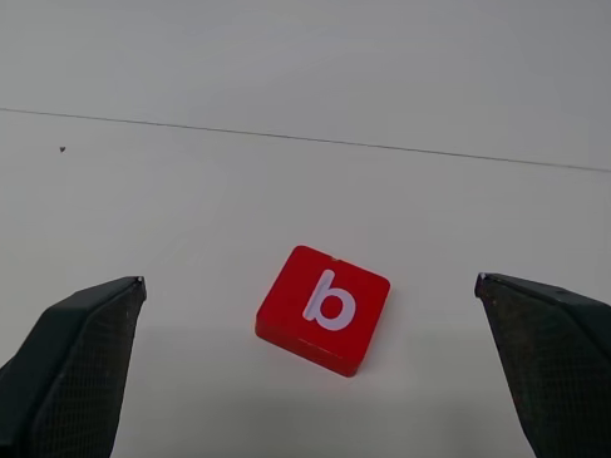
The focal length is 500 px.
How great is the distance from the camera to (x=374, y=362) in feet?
0.520

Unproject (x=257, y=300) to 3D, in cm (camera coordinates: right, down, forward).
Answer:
(-1.6, 2.4, 16.6)

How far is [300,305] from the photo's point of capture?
0.147 metres

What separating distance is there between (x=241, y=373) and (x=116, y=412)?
68 millimetres

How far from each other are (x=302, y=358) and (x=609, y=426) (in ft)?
0.322

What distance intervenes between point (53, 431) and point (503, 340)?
7.9 centimetres

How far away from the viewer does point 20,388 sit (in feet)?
0.189

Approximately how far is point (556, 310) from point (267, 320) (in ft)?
0.266

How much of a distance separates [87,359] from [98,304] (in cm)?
1.0

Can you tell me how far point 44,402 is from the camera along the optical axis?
0.187 feet

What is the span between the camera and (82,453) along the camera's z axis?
66 mm

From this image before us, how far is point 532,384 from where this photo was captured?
0.282ft

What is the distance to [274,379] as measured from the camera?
0.148 meters

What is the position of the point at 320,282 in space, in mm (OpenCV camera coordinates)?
(4, 17, 153)

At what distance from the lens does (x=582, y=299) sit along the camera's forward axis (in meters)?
0.082

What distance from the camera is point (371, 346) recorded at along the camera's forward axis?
0.533 feet

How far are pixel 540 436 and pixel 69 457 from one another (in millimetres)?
74

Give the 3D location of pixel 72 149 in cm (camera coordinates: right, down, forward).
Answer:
(-10.0, -3.4, 20.3)
